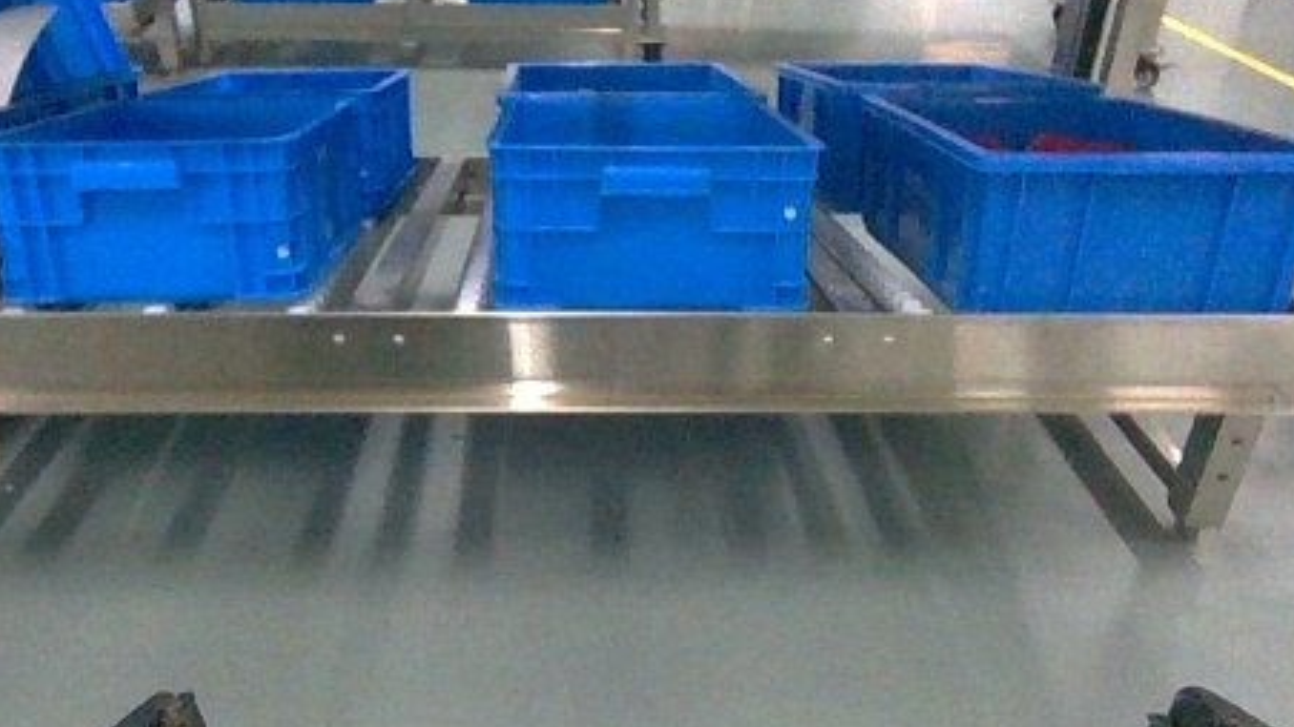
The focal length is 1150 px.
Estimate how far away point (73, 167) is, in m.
1.10
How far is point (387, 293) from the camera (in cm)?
117.3
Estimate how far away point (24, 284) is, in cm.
114.8
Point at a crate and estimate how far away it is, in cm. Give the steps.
Position in the image: (671, 204)
Opposite edges: (493, 200), (811, 200)
Size in the image = 811 − 493 = 318 px
Physical size ≈ 30.1 cm
Distance = focal length × physical size ÷ size in the image = 1150 × 30.1 ÷ 318 = 108.9 cm
